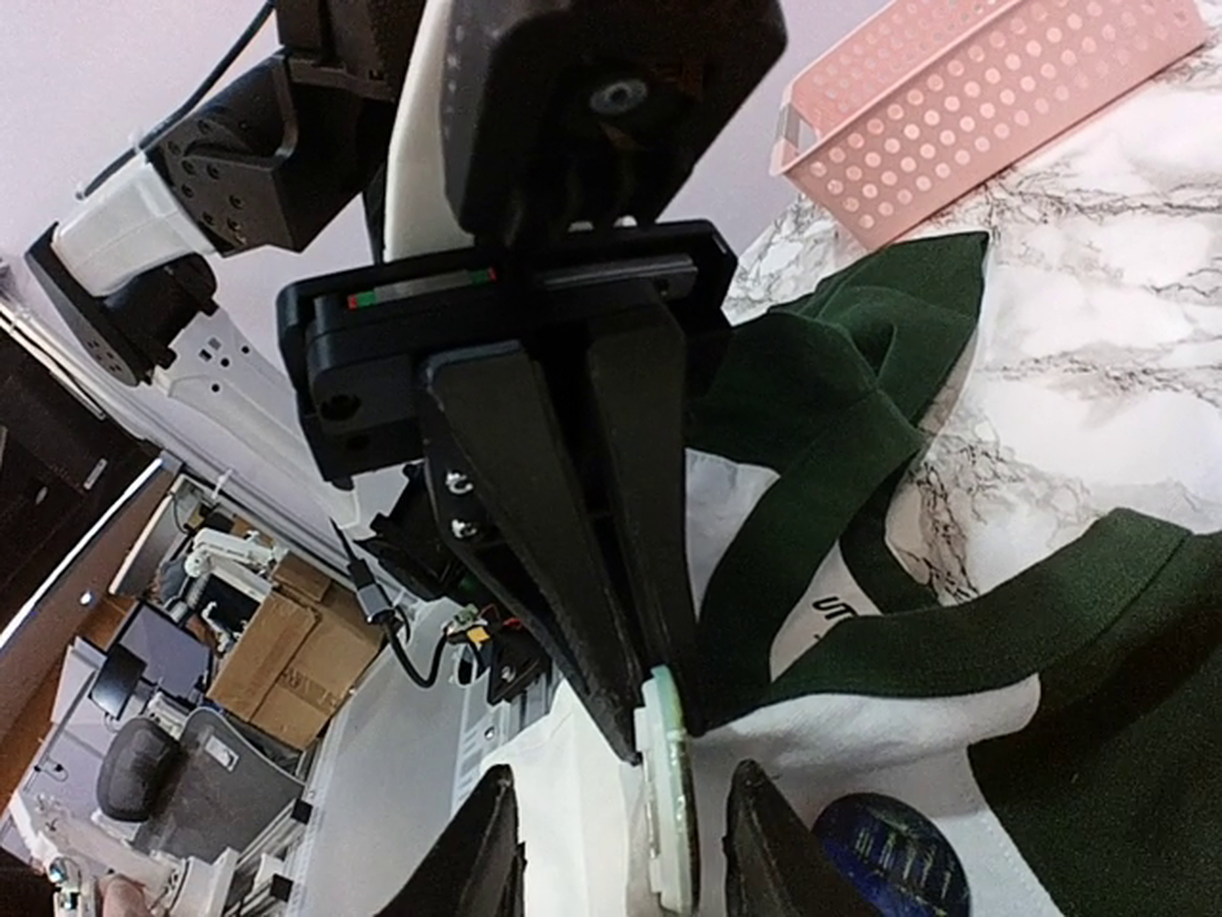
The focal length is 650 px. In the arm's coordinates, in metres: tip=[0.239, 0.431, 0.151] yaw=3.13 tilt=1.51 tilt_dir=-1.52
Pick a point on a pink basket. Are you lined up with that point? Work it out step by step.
Pink basket: pixel (944, 90)
Going straight down, the gripper lands at: (960, 902)
Gap right in the image ≈ 0.213 m, ignoring height (the point only appears left of the landing spot because of the viewpoint)
Gap up in the image ≈ 0.289 m
Image right, in the arm's axes = (cos(yaw), sin(yaw)) = (cos(3.13), sin(3.13)) = (-1.000, 0.012)
Image up, in the arm's axes = (-sin(yaw), cos(yaw)) = (-0.012, -1.000)
Move = gap right × image right + gap up × image up = 0.213 × (-1.000, 0.012) + 0.289 × (-0.012, -1.000) = (-0.216, -0.286) m
Target = tip + move = (0.239, 0.431) + (-0.216, -0.286) = (0.023, 0.145) m
Distance to move = √((-0.216)² + (-0.286)²) = 0.358 m
Lined up (within 0.02 m)? 0.358 ≥ 0.02, so no
